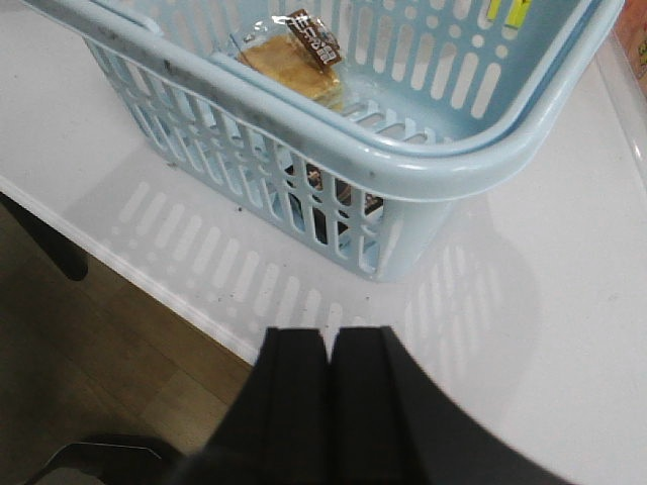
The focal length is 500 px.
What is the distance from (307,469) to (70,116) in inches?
18.36

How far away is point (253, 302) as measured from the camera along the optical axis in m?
0.365

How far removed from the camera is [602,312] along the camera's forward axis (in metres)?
0.359

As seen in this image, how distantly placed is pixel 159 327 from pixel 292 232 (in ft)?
3.084

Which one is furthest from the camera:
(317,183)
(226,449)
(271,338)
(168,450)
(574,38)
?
(168,450)

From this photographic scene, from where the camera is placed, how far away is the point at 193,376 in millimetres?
1155

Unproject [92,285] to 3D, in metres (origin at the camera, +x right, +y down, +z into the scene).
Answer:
(-0.574, 0.138, 1.263)

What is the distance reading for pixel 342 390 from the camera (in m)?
0.091

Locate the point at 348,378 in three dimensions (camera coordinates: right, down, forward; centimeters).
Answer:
(0.5, 2.8, 9.5)

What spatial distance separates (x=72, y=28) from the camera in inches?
10.12

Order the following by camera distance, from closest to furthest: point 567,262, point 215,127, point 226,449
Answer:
point 226,449 < point 215,127 < point 567,262

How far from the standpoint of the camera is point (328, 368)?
0.101 meters

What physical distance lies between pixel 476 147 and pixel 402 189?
33mm

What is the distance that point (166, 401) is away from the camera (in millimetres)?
1127

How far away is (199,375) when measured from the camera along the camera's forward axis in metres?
1.157

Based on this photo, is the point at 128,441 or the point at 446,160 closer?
the point at 446,160

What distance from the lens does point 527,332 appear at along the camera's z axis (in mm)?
352

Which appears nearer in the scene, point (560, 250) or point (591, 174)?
point (560, 250)

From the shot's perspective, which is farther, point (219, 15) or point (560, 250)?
point (219, 15)

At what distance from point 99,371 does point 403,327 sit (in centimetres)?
101.9

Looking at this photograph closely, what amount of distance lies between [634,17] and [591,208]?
0.665 ft

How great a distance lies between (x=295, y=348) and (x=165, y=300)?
0.936ft

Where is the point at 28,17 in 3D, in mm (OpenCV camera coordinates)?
(-305, -223, 524)
